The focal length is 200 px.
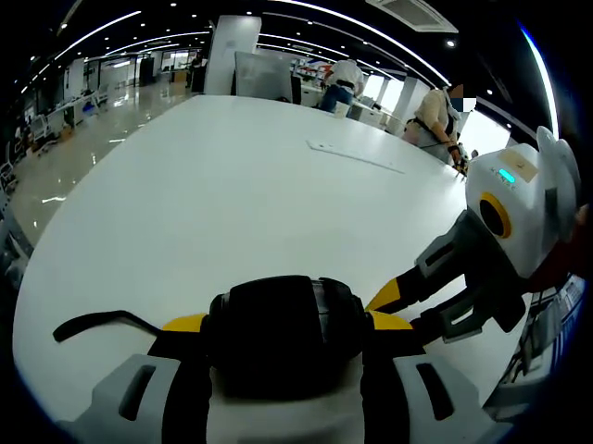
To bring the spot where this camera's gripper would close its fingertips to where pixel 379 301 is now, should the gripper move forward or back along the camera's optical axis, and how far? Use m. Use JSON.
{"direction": "forward", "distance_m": 0.034}

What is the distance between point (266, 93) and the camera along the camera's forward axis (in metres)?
0.995

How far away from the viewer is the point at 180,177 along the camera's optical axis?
0.248m

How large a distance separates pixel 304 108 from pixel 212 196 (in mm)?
863

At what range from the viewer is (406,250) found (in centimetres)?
26.1

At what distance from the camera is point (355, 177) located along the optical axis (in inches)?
15.34

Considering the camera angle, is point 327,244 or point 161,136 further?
point 161,136

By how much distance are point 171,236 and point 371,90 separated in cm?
683.1

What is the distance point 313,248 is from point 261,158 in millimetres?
209

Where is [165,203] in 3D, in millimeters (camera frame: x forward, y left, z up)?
(205, 159, 31)

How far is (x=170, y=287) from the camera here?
14.1 centimetres

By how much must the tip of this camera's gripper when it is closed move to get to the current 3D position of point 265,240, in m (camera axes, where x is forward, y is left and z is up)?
(0.093, 0.034, 0.045)

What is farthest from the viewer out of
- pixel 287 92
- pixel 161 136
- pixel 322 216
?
pixel 287 92

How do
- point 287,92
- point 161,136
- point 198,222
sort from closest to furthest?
1. point 198,222
2. point 161,136
3. point 287,92

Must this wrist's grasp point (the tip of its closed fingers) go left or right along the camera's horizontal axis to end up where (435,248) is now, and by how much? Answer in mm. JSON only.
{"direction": "right", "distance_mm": 111}

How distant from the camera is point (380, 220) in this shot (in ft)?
0.973

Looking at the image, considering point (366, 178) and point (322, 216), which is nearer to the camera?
point (322, 216)

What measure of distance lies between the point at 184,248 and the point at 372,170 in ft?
1.477

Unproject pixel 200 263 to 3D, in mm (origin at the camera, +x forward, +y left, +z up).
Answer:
(168, 87, -32)

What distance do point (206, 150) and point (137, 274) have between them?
26.4cm

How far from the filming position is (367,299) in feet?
0.611

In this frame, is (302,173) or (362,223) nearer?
(362,223)

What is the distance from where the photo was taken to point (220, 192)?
0.244 metres

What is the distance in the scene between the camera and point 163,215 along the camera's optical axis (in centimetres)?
19.2

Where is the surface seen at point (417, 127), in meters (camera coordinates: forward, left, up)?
(1.072, -0.895, 0.736)

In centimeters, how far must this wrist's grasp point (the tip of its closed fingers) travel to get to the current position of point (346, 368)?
7.3

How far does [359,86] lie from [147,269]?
8.840 ft
